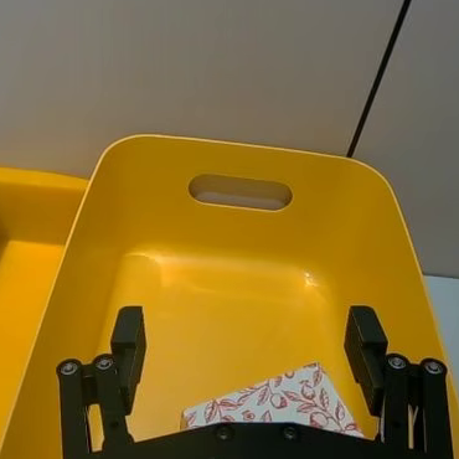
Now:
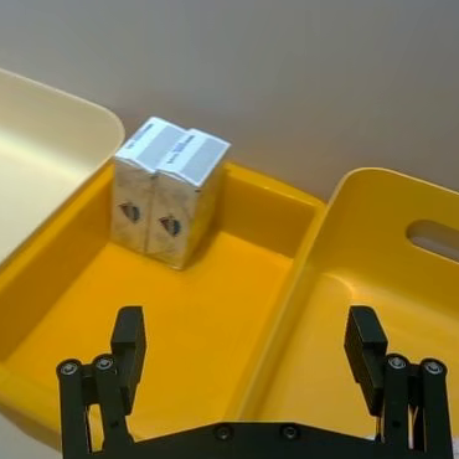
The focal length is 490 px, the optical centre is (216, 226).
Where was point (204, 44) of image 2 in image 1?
out of view
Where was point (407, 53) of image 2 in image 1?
[120, 11]
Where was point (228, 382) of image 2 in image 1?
hidden
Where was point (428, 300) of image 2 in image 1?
[234, 251]
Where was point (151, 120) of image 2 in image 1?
out of view
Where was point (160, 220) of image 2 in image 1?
out of view
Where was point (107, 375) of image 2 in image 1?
on the gripper
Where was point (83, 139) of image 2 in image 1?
out of view
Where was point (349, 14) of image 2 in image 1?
out of view
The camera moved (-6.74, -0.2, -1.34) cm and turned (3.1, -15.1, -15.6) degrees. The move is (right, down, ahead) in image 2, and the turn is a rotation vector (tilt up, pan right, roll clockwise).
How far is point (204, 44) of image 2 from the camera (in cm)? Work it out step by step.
Same point in image 1: out of view, so can't triangulate
Estimated depth ≈ 36.5 cm
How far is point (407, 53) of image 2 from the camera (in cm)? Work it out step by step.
Same point in image 1: (120, 11)
Lens distortion: small
Corrected for the turn = (120, 11) rotated by (-3.1, 15.1, 15.6) degrees = (306, 42)
Disparity in x = 306 - 407 = -101 px
Pixels from centre = 306 - 216 = 90 px
Depth = (focal length × move right - pixels from centre × move ahead) / disparity = (490 × (-6.74) - 90 × (-1.34)) / (-101) = (-3302.6 - (-120.6)) / (-101) = -3182 / (-101) = 31.5 cm
